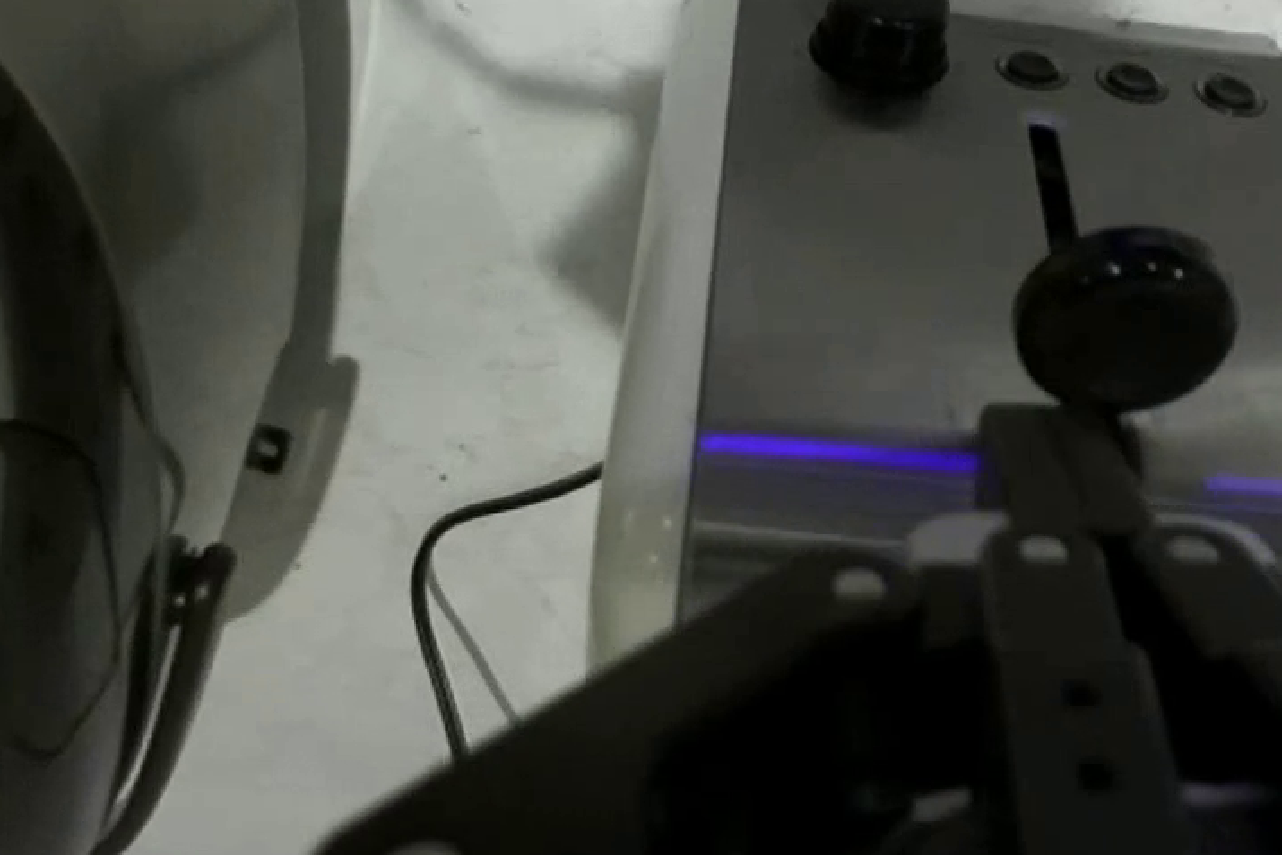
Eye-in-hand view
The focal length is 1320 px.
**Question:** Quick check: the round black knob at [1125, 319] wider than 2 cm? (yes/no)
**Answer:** Yes.

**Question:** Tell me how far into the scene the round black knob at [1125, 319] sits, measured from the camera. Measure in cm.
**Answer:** 19.1 cm.

